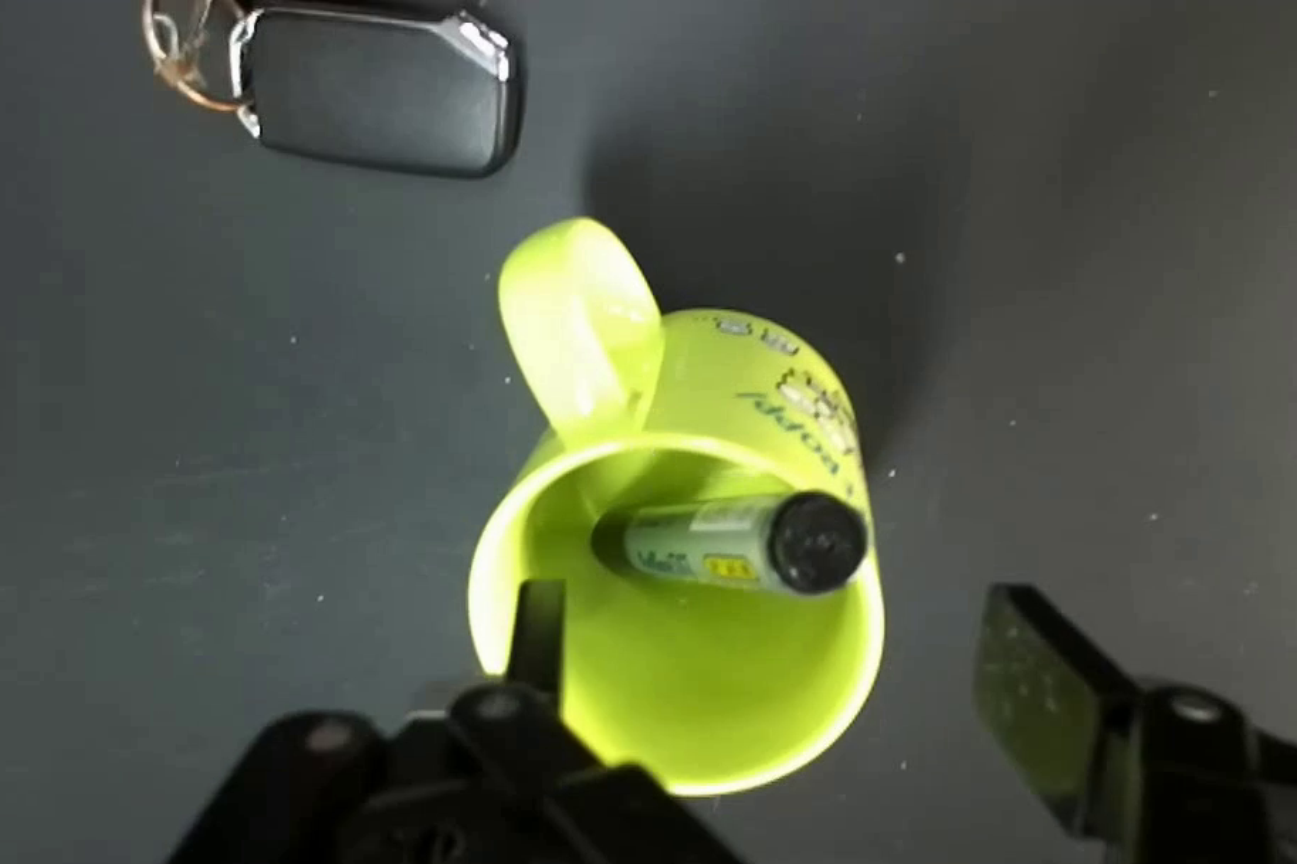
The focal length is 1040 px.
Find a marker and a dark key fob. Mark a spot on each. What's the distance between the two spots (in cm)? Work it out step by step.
Marker: at (771, 544), depth ≈ 18.3 cm
Dark key fob: at (373, 90), depth ≈ 26.0 cm
Gap across the image ≈ 14.1 cm
Depth gap = 26.0 - 18.3 = 7.7 cm
Straight-line distance = √(gap across the image² + depth gap²) = √(14.1² + 7.7²) = 16.1 cm
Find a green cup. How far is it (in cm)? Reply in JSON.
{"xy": [694, 402], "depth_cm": 21.1}
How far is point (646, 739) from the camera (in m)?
0.246
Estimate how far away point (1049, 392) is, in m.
0.277
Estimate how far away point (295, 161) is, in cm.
28.5
